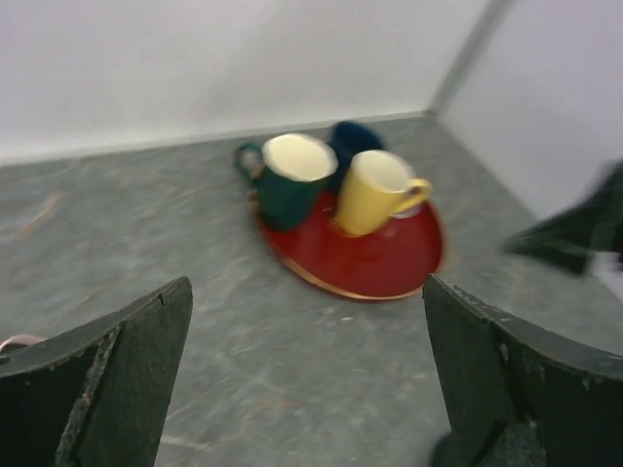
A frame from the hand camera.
Let me know the depth of the tray seen at [357, 263]. Use cm. Round it. Spell it out.
fifty-six centimetres
Of the two, the spot at [421, 32] and the spot at [148, 247], which is closest to the camera?
the spot at [148, 247]
What's the camera depth reading for the spot at [268, 371] in cm? Round it. Spell it out.
forty-three centimetres
What's the camera-distance offset of the spot at [540, 290] beyond the spot at [510, 410] in cm? Round it. Spell it out.
fifty-five centimetres
